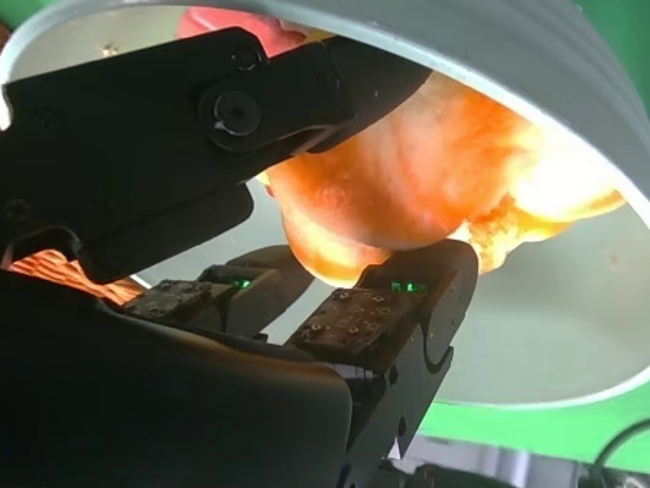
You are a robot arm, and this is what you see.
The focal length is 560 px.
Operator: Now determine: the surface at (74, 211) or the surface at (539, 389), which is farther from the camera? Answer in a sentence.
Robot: Given the surface at (74, 211) and the surface at (539, 389), the farther one from the lens is the surface at (539, 389).
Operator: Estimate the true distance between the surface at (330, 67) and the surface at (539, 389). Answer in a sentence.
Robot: The segment joining the surface at (330, 67) and the surface at (539, 389) has a length of 16.6cm.
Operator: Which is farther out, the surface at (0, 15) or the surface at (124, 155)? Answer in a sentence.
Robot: Depth comparison of the surface at (0, 15) and the surface at (124, 155): the farther is the surface at (0, 15).
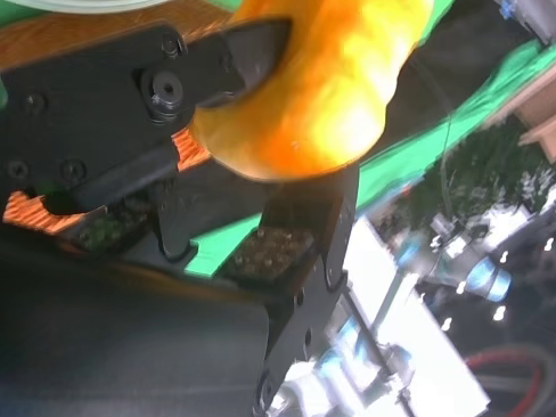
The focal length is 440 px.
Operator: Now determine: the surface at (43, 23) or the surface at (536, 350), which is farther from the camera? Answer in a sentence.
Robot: Given the surface at (43, 23) and the surface at (536, 350), the farther one from the lens is the surface at (536, 350).
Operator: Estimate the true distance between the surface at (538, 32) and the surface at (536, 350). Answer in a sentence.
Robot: The segment joining the surface at (538, 32) and the surface at (536, 350) has a length of 470.9cm.
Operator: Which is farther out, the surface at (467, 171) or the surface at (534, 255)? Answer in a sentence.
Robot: Depth comparison of the surface at (467, 171) and the surface at (534, 255): the farther is the surface at (534, 255).
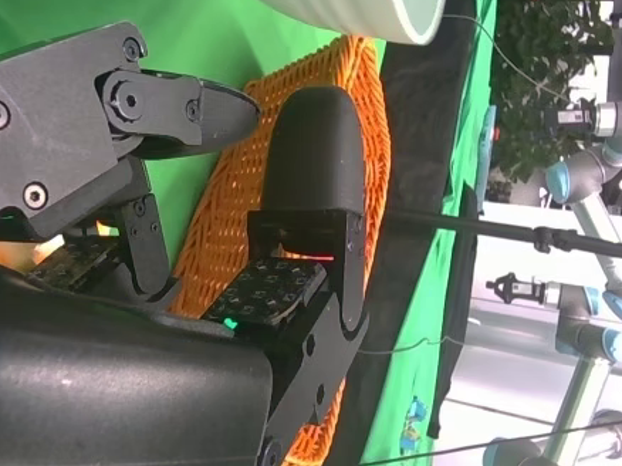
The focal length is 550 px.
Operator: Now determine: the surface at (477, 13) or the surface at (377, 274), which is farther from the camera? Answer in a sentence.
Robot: Given the surface at (477, 13) and the surface at (377, 274), the farther one from the lens is the surface at (477, 13).
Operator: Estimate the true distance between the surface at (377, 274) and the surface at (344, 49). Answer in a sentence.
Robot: The segment joining the surface at (377, 274) and the surface at (344, 49) has a length of 62.1cm.
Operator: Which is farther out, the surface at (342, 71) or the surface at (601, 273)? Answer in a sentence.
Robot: Depth comparison of the surface at (342, 71) and the surface at (601, 273): the farther is the surface at (601, 273).
